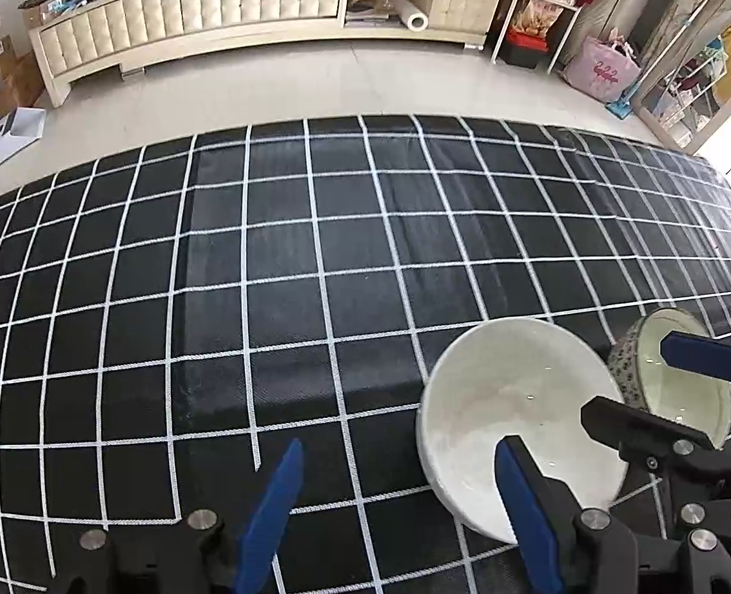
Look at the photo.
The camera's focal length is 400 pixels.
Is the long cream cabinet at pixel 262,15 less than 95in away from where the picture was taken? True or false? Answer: true
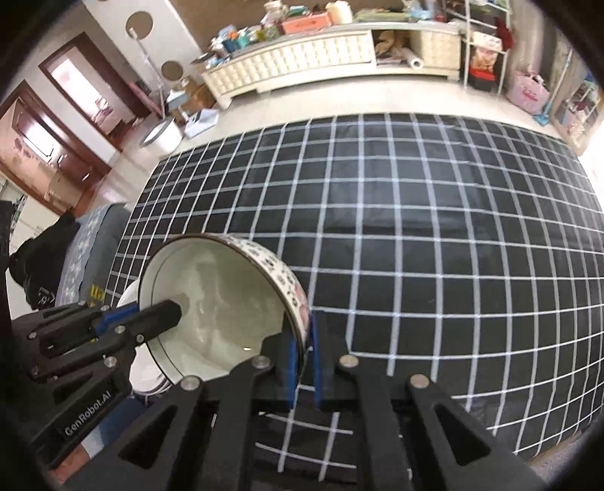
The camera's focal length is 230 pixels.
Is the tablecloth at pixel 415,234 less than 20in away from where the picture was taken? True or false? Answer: true
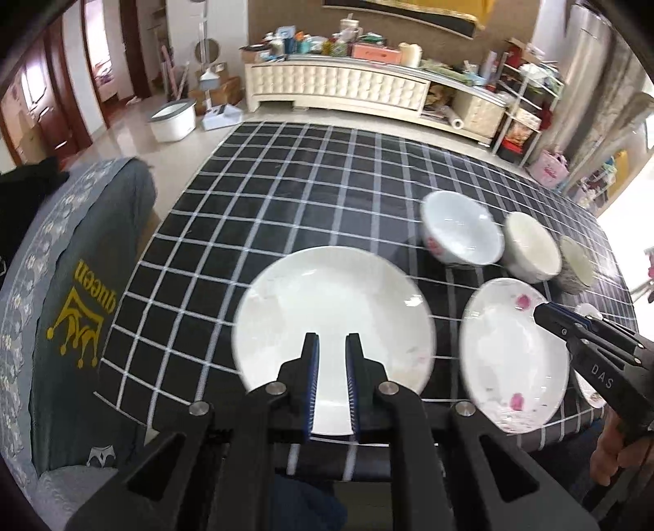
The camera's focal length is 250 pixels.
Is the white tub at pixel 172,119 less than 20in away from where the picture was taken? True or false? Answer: false
